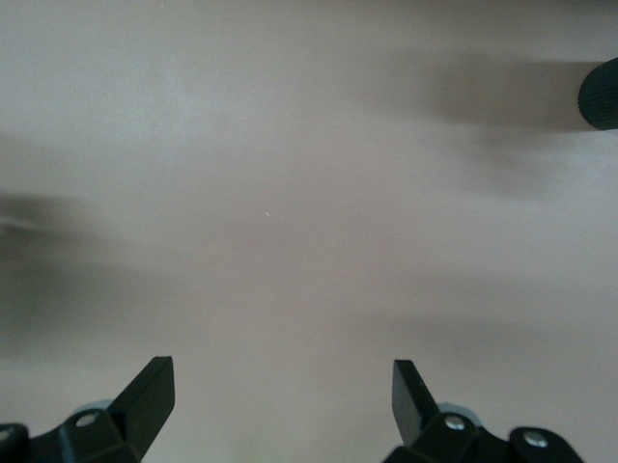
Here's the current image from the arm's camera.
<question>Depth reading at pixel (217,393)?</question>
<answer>Somewhere near 62.8cm.</answer>
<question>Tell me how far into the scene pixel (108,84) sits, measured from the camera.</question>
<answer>That's 55.7cm.</answer>
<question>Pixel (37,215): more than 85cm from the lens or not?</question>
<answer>no</answer>
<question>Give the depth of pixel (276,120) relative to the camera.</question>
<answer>Maybe 55.6cm.</answer>
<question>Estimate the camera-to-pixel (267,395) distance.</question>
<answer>Looks like 62.5cm.</answer>
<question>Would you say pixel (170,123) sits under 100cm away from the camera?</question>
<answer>yes</answer>
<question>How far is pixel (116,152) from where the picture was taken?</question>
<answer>57.2cm.</answer>
